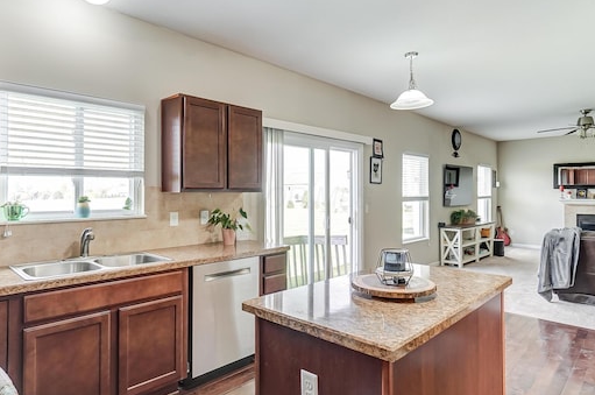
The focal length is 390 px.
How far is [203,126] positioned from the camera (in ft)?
9.81

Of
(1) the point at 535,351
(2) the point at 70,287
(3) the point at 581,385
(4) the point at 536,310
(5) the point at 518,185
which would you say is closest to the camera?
(2) the point at 70,287

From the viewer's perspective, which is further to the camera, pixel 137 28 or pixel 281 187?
pixel 281 187

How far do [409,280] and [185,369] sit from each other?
5.58ft

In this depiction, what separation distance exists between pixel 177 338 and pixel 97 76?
191 centimetres

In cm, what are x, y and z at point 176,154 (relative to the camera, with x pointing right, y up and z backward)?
(-91, 32, -291)

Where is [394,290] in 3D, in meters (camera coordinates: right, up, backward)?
(0.39, -0.38, -1.56)

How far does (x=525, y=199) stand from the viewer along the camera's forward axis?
9470mm

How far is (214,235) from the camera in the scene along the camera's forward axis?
136 inches

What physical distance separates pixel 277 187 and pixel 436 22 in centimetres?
200

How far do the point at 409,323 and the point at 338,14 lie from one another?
7.84ft

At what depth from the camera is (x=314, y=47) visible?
352cm

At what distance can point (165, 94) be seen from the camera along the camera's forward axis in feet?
10.2

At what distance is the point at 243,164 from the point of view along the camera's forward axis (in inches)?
130

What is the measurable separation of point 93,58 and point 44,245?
4.35 feet

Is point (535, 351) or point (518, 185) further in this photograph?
point (518, 185)

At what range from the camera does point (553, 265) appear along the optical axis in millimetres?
4635

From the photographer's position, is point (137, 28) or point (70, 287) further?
point (137, 28)

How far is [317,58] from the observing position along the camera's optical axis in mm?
3810

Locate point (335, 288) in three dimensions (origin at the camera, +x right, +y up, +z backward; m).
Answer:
(0.18, -0.42, -1.79)

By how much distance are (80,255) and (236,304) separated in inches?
43.9

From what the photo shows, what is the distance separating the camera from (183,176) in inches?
113

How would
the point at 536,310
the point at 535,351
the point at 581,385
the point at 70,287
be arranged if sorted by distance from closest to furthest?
the point at 70,287, the point at 581,385, the point at 535,351, the point at 536,310
